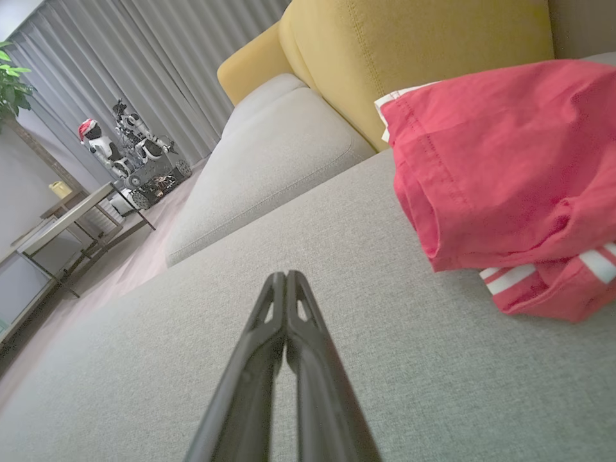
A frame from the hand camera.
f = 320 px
* **more distant of pixel column 247, row 125 / pixel column 330, row 208:** pixel column 247, row 125
* **pixel column 326, row 377 depth value (centimetres):** 6
* **pixel column 165, row 339 range from camera (centimetres):** 35
